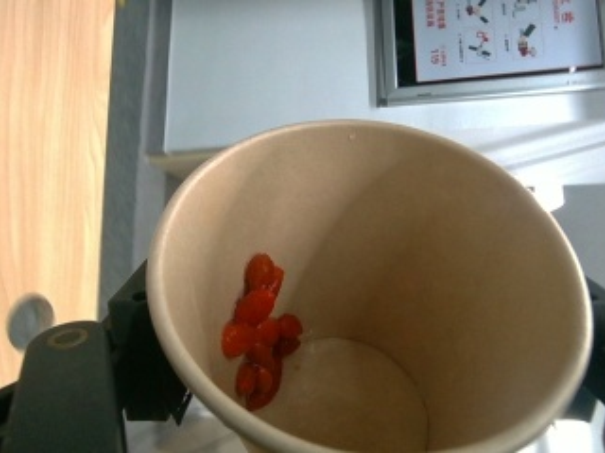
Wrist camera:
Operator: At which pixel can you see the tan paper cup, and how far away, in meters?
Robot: (371, 284), 0.141 meters
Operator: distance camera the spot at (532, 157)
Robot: 1.687 meters
